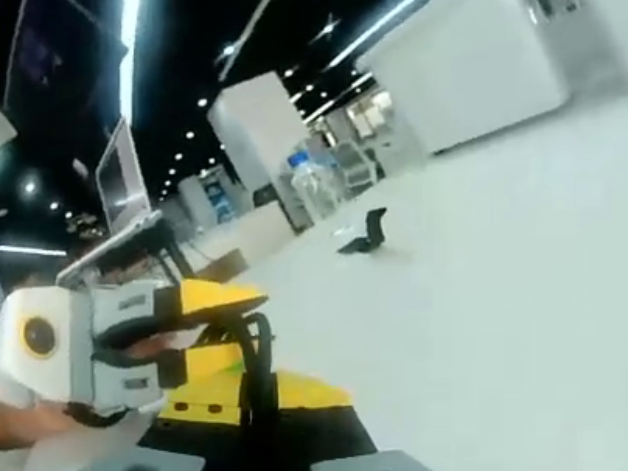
real distance the spot at (x=411, y=86) to the spot at (x=288, y=229): 164 cm
depth at the spot at (x=331, y=5): 372 cm
depth of the spot at (x=165, y=300): 18 cm
depth to the spot at (x=285, y=258): 54 cm
greater camera distance (the spot at (x=269, y=143), the spot at (x=275, y=10)): The spot at (x=269, y=143)
range to the spot at (x=288, y=229): 219 cm
direct distance the spot at (x=275, y=10)–the spot at (x=331, y=5): 89 cm
depth reading for the spot at (x=411, y=86): 62 cm
